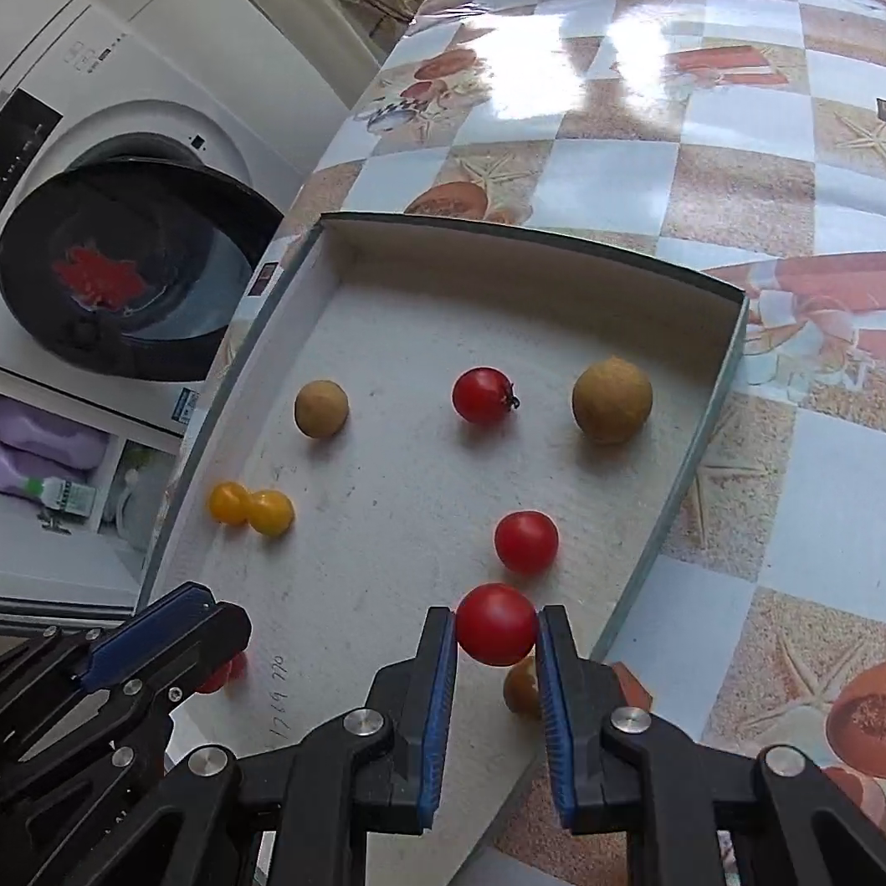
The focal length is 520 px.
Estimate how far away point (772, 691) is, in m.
0.141
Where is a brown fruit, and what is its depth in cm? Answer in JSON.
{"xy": [610, 396], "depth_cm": 15.7}
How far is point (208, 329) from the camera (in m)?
0.714
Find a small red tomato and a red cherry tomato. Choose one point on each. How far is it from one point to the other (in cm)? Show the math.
Small red tomato: at (526, 536), depth ≈ 16.3 cm
Red cherry tomato: at (494, 619), depth ≈ 11.5 cm
Difference across the image ≈ 1.9 cm
Depth difference = 16.3 - 11.5 = 4.8 cm
Total distance = √(difference across the image² + depth difference²) = √(1.9² + 4.8²) = 5.2 cm
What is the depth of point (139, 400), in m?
0.769
